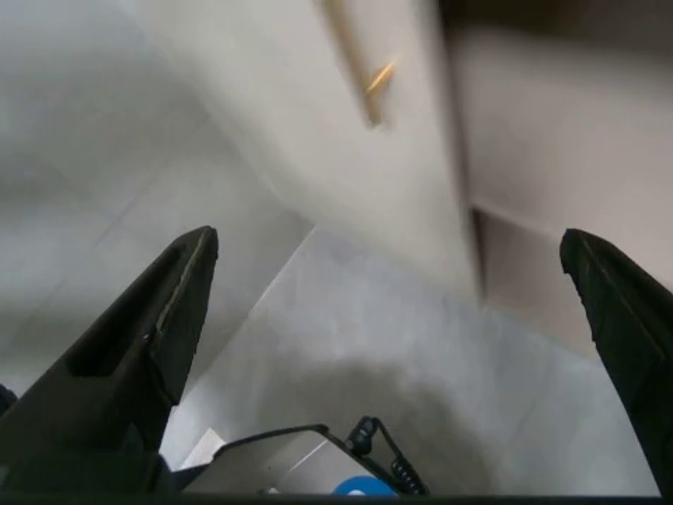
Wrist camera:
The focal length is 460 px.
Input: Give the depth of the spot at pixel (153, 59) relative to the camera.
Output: 22.6 inches
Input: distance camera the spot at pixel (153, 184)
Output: 25.5 inches
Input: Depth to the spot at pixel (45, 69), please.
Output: 19.7 inches
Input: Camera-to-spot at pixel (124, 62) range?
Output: 21.7 inches
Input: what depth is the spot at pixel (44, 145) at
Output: 20.9 inches
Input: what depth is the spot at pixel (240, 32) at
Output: 15.4 inches
